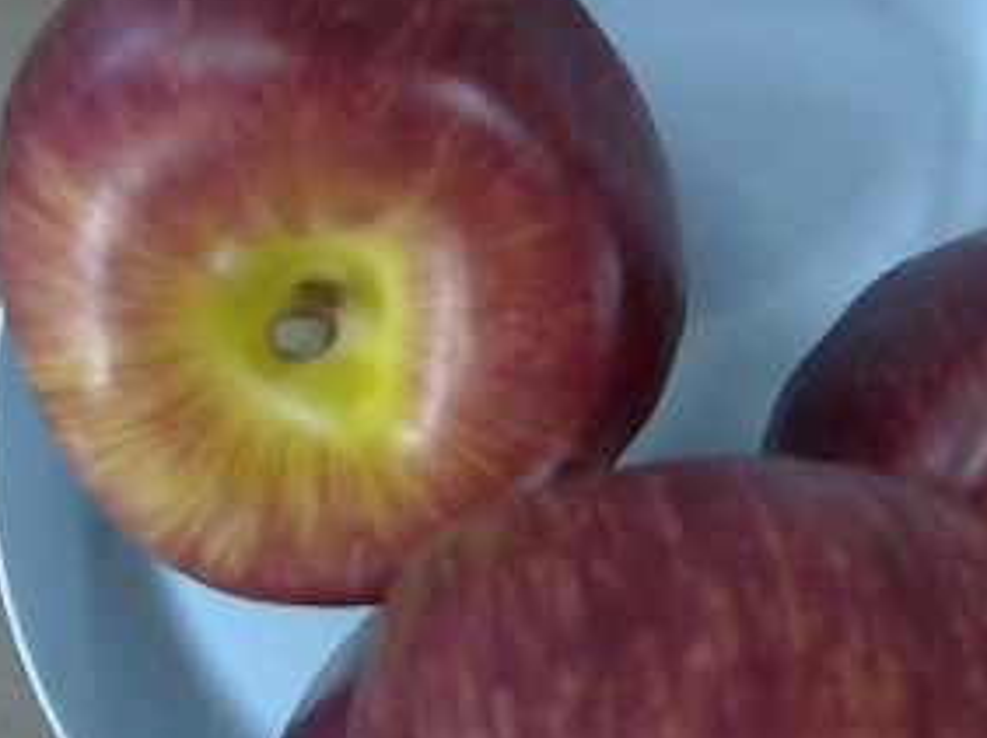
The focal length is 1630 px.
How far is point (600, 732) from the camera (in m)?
0.108
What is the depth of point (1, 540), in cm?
22.2
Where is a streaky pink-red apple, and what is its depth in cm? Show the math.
Location: (334, 215)
Endpoints: (37, 397), (618, 60)
Span in pixels = √((618 − 37)² + (397 − 60)²) = 672 px
True span ≈ 6.9 cm
Depth = focal length × true span ÷ span in pixels = 1630 × 6.9 ÷ 672 = 16.7 cm
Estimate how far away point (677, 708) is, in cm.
10.8
